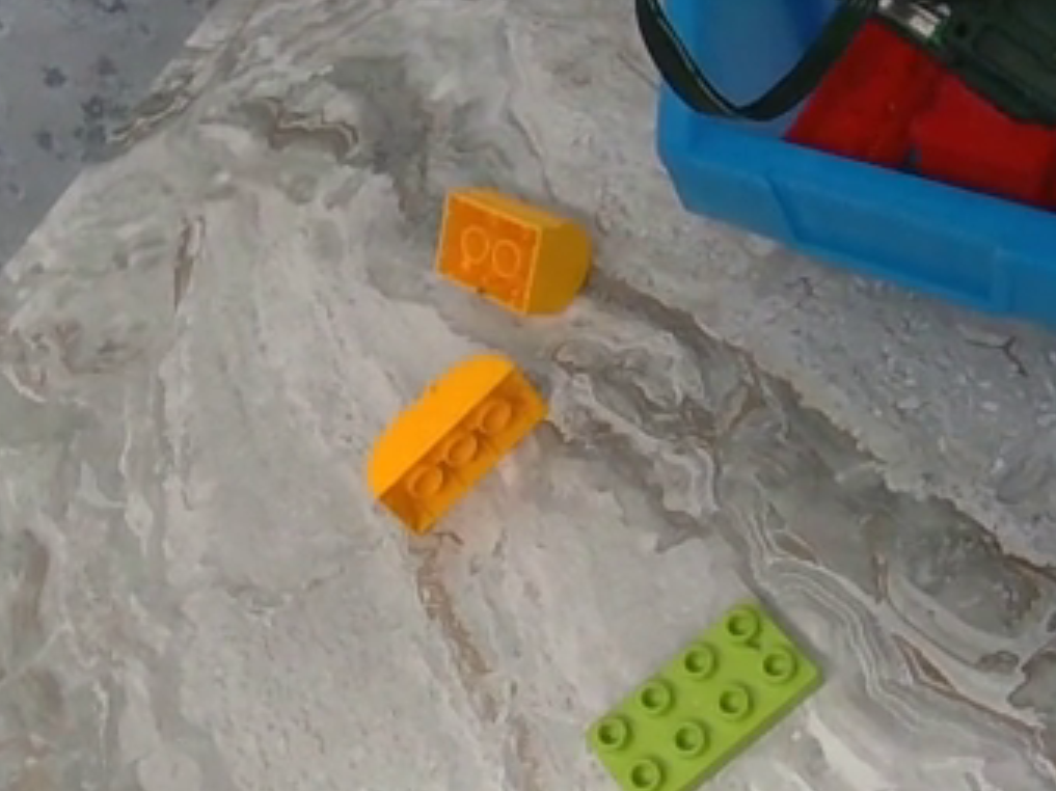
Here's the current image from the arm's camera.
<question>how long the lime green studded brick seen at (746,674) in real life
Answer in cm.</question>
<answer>roughly 6.2 cm</answer>
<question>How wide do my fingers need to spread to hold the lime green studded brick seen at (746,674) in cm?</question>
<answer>roughly 3.2 cm</answer>
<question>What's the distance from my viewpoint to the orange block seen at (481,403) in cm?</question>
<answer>roughly 40.1 cm</answer>
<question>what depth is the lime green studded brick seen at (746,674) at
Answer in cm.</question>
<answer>roughly 34.2 cm</answer>
